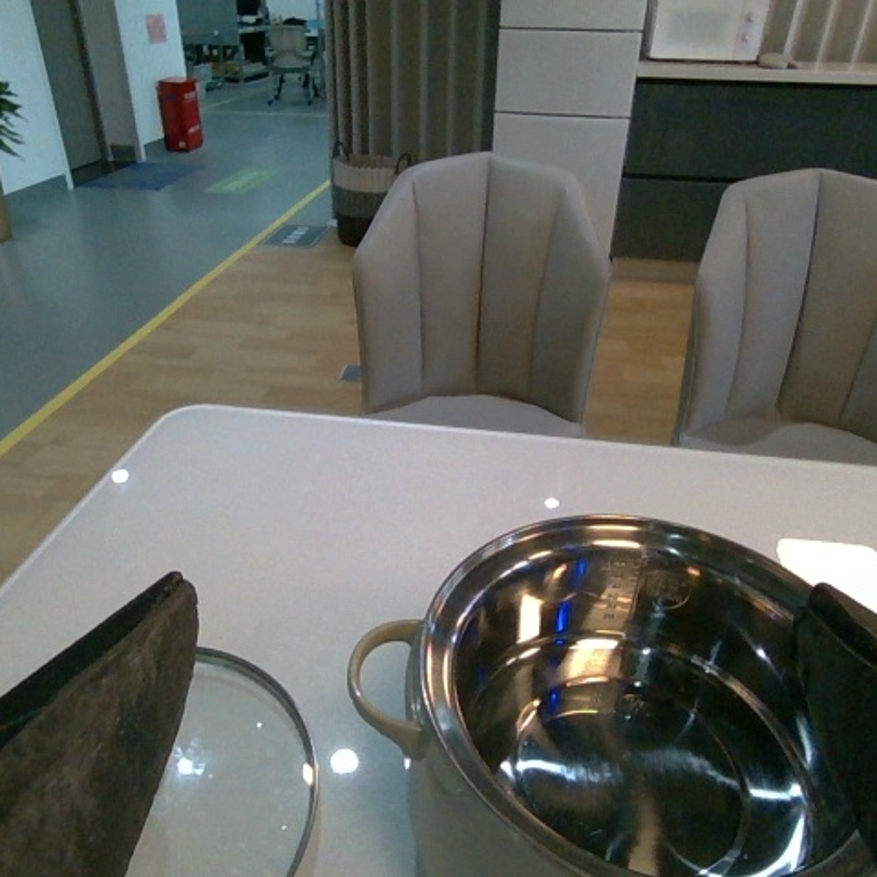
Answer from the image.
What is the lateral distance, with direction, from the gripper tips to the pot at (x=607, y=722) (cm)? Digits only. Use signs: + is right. 10.3
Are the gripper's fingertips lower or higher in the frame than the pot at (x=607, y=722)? higher
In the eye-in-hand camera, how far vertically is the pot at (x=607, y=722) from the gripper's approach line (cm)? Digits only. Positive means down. 29.9
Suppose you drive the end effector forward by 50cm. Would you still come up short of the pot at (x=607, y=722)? nope
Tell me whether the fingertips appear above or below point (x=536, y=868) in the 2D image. above
